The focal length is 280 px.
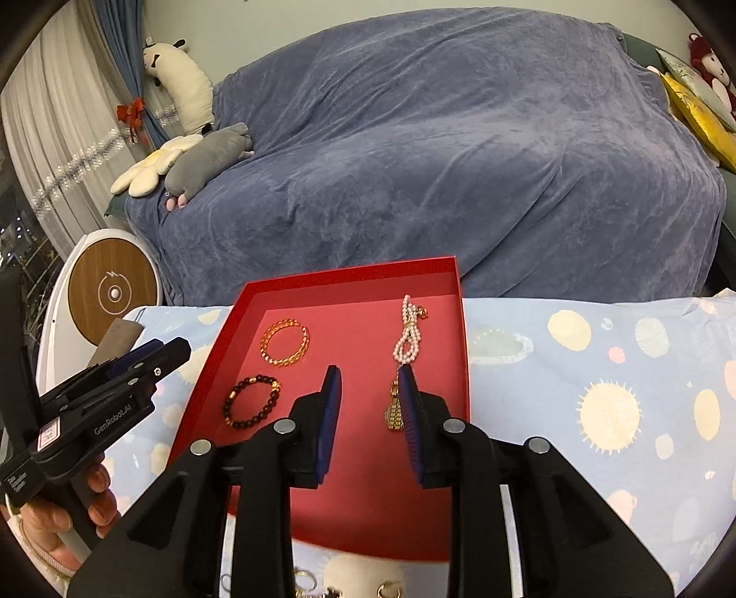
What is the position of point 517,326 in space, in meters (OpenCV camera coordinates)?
(0.139, 0.026, 0.238)

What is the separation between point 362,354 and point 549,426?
0.585 ft

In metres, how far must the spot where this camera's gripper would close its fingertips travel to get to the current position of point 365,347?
0.140

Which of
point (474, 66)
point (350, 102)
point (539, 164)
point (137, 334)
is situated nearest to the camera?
point (137, 334)

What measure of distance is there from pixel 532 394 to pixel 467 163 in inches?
20.75

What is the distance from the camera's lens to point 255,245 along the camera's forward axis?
0.820m

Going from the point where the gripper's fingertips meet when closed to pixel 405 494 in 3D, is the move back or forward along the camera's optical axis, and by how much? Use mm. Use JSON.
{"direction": "forward", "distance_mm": 37}

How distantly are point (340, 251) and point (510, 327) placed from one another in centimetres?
57.5

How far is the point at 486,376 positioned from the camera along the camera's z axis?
0.705ft

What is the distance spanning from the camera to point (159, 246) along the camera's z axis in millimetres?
951

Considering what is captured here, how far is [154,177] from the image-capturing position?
0.873 m

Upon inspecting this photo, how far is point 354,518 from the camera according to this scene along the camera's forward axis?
6.33 inches

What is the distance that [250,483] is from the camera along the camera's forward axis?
50 millimetres

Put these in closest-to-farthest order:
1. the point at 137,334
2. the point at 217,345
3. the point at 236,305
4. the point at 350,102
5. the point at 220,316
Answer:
the point at 217,345, the point at 236,305, the point at 220,316, the point at 137,334, the point at 350,102

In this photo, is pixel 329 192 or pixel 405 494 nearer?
pixel 405 494

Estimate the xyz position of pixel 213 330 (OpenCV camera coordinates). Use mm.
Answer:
(-214, 43, 347)

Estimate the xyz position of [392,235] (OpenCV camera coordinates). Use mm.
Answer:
(58, -155, 683)

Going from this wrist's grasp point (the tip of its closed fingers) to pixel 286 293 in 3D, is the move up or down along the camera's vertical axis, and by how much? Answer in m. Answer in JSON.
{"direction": "up", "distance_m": 0.043}

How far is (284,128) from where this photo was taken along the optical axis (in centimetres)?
99.2

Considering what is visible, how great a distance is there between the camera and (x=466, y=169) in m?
0.552

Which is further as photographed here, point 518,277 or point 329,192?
point 329,192

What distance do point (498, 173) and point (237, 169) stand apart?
915 mm

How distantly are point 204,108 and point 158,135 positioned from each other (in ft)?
1.019

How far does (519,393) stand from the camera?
0.640 ft

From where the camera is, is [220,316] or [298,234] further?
[298,234]

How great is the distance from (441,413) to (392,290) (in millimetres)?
211

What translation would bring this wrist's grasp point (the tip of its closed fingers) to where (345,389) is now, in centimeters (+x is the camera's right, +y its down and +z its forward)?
(-2.1, 4.4, 11.4)
